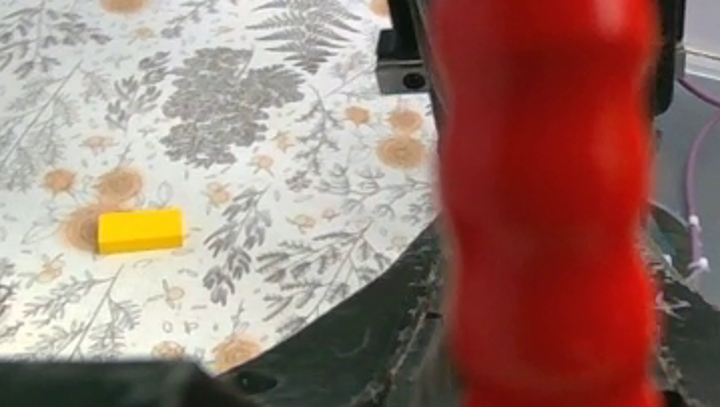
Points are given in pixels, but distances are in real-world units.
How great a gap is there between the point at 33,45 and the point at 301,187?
0.269 meters

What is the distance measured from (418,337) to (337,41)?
0.726m

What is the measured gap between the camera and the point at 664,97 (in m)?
0.205

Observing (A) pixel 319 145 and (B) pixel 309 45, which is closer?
(A) pixel 319 145

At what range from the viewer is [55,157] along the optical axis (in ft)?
2.172

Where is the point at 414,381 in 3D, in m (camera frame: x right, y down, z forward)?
(0.005, 0.016, 0.079)

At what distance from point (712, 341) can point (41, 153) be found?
0.635m

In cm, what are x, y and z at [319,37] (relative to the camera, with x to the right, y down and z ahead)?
(-3.4, -15.2, 79.9)

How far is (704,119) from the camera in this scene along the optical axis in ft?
2.461

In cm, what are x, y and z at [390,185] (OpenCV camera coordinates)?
(2.5, -1.4, 66.2)

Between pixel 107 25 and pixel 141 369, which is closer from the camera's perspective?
pixel 141 369

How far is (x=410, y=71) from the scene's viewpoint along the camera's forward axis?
222 millimetres

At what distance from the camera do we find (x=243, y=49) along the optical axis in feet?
2.543

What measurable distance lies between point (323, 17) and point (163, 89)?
17.4 centimetres

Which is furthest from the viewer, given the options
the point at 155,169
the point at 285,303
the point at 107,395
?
the point at 155,169

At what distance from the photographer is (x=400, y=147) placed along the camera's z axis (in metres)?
0.694

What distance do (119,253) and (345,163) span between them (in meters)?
0.171

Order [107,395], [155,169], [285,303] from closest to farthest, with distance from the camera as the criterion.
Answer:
1. [107,395]
2. [285,303]
3. [155,169]

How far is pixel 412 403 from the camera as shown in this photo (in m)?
0.077

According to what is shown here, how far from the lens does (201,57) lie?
2.505ft

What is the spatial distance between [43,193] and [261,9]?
11.09 inches

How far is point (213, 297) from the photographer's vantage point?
1.894 feet
